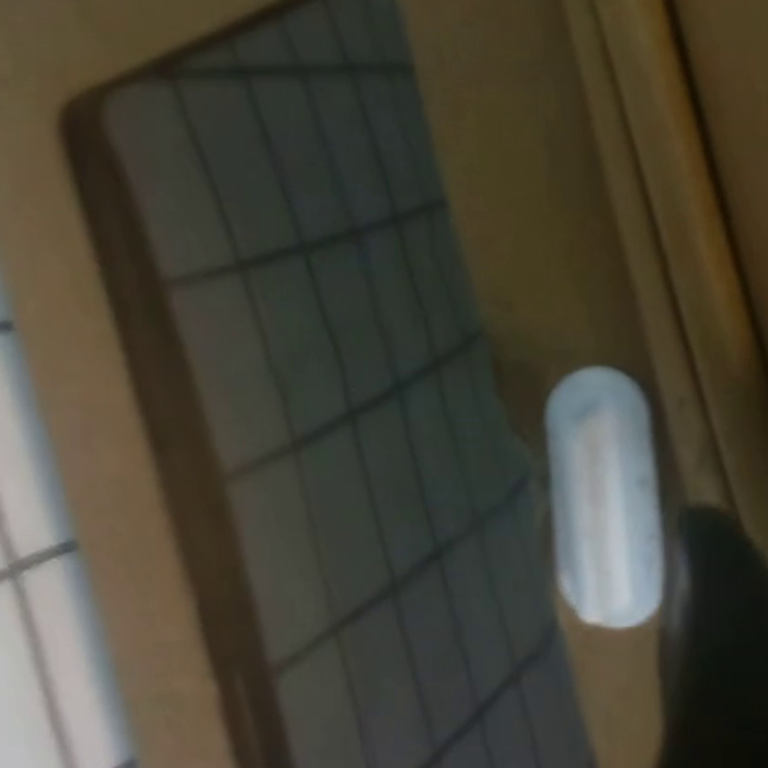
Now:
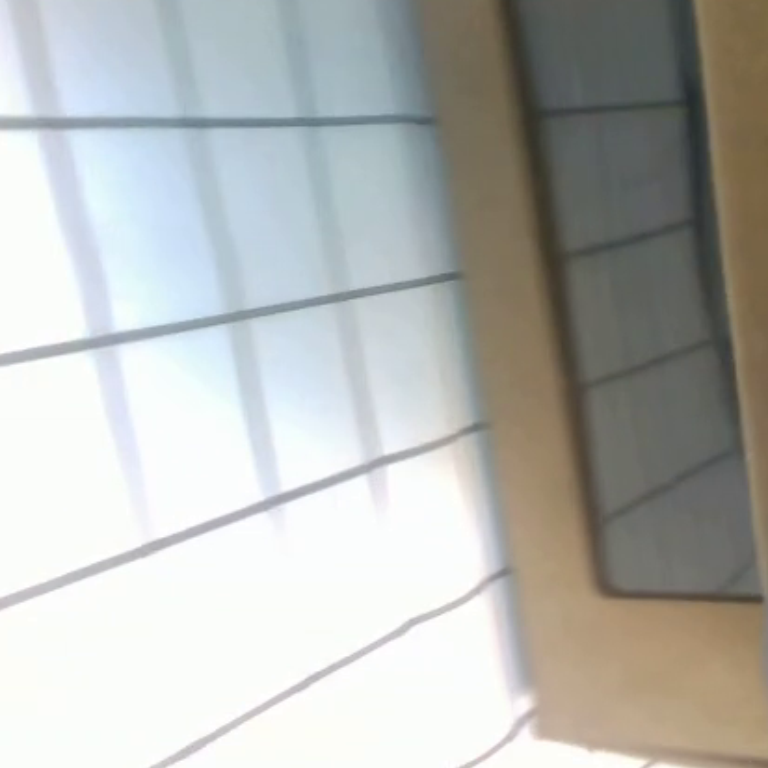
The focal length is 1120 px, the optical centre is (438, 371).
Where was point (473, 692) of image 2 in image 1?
out of view
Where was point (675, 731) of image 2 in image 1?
out of view
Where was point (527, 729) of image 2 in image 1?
out of view
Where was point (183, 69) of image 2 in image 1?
out of view
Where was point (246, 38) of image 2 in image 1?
out of view
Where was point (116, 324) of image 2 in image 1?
out of view
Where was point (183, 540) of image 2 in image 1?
out of view
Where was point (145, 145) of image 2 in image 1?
out of view
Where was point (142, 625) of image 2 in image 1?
out of view
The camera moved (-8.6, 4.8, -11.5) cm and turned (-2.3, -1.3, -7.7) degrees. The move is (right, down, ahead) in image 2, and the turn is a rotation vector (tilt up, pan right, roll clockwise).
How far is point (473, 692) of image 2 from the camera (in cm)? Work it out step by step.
In image 1: out of view, so can't triangulate
Estimated depth ≈ 34.2 cm
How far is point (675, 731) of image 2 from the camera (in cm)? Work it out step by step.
In image 1: out of view, so can't triangulate
Estimated depth ≈ 32.9 cm
